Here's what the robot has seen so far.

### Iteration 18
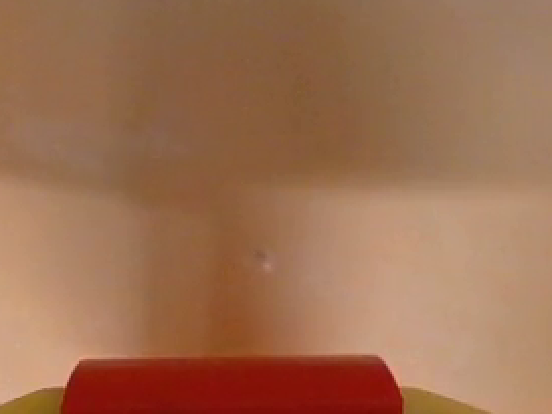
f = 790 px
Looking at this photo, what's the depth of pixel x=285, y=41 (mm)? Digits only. 118

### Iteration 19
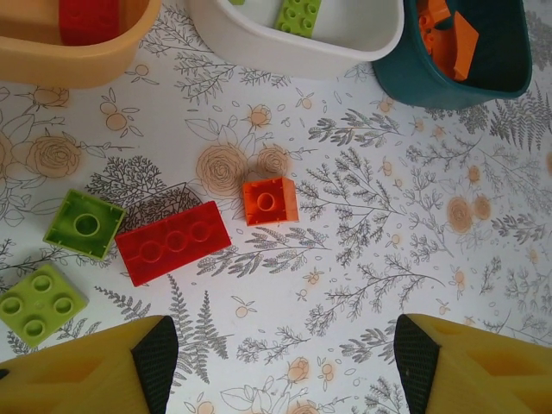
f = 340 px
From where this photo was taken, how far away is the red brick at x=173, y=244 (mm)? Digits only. 207
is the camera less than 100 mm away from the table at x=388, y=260 No
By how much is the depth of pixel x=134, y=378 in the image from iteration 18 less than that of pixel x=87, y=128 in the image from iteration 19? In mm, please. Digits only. 135
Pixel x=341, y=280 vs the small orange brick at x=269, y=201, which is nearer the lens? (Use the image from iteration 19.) small orange brick at x=269, y=201

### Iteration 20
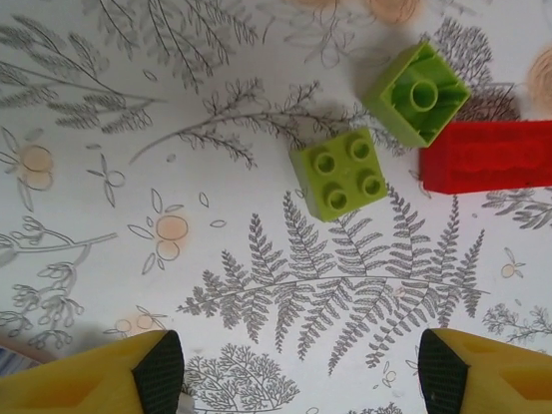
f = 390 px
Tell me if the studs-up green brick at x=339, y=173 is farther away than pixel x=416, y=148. No
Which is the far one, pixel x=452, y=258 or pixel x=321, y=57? pixel x=452, y=258
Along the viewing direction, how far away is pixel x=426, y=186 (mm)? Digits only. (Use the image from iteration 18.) 124
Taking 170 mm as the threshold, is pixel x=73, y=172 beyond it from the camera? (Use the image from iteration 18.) No
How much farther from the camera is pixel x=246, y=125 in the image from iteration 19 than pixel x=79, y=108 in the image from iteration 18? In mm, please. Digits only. 143
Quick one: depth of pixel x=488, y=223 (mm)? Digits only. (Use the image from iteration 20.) 203
